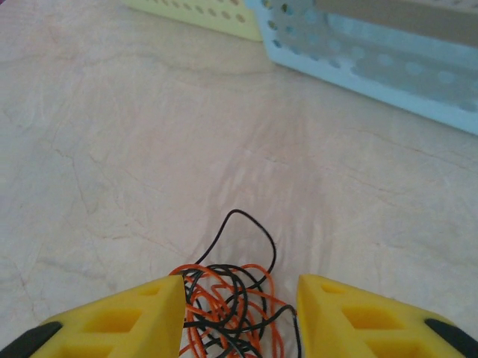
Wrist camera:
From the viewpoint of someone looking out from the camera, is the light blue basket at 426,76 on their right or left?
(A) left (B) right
(B) right
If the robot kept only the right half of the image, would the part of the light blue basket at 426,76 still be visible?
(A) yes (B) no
(A) yes
